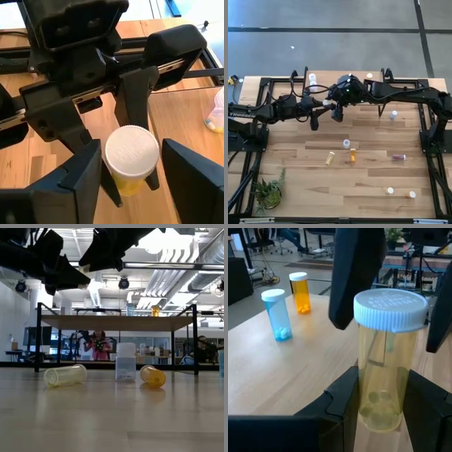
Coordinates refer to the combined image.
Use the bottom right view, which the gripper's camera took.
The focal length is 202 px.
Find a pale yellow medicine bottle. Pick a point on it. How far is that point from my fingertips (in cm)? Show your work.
Where the fingertips would meet: at (383, 376), depth ≈ 11.0 cm
Pale yellow medicine bottle: at (381, 374), depth ≈ 8.3 cm
Forward = object depth − fingertip depth = 8.3 − 11.0 = -2.7 cm
Right of the fingertips ≈ -0.3 cm
Down from the fingertips ≈ -0.6 cm
Total distance = √(forward² + right² + down²) = √((-2.7)² + (-0.3)² + (-0.6)²) = 2.8 cm
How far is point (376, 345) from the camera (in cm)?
7.7
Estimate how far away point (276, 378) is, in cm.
20.2
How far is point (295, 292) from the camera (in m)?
0.31
